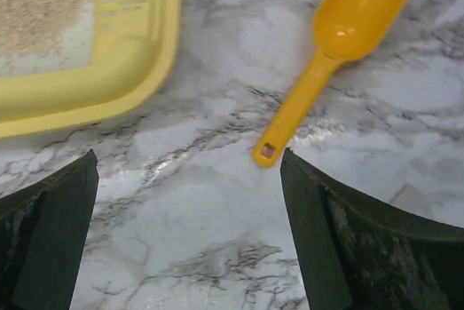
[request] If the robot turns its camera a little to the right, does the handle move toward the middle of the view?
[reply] Yes
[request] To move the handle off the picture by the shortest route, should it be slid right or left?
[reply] Right
